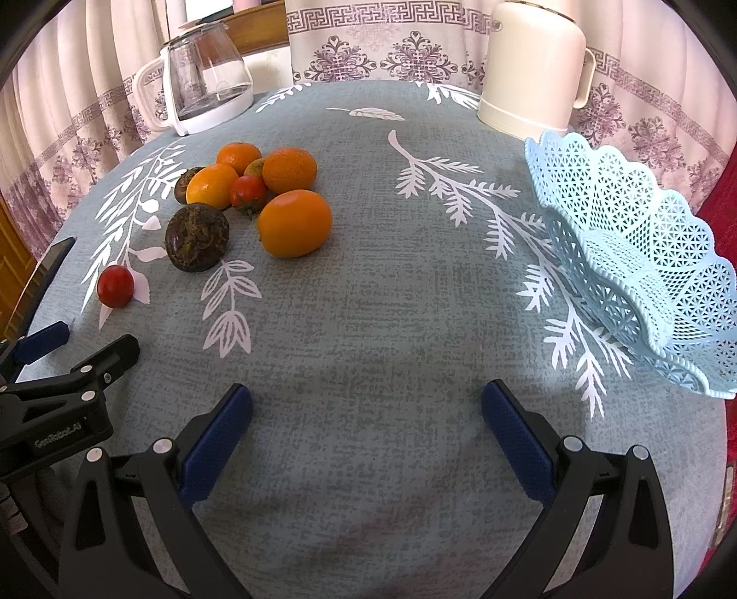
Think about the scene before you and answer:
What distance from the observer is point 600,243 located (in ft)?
0.504

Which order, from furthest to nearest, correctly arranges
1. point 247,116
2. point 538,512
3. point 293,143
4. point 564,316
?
point 247,116 > point 293,143 > point 564,316 > point 538,512

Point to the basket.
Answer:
[645, 258]

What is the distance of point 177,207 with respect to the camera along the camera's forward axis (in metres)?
0.204

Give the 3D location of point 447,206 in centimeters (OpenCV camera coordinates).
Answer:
(5.3, -6.4, 17.4)

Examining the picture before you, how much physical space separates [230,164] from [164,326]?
0.452 feet

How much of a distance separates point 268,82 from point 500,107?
1.690 feet

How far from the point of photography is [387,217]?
6.71 inches

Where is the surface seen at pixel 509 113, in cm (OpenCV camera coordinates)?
(17.0, -22.8, 24.9)

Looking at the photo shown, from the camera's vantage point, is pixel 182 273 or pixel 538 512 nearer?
pixel 538 512

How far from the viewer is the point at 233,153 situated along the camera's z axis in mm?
190

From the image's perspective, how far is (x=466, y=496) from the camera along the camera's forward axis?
0.082m

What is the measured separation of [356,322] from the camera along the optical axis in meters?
0.129

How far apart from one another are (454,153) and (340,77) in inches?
16.16

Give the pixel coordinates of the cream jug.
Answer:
(535, 69)

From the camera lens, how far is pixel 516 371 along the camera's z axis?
0.110 meters

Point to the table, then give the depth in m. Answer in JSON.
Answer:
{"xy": [369, 323], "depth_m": 0.128}

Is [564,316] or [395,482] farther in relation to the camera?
[564,316]

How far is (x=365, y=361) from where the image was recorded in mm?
118

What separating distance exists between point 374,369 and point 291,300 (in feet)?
0.180
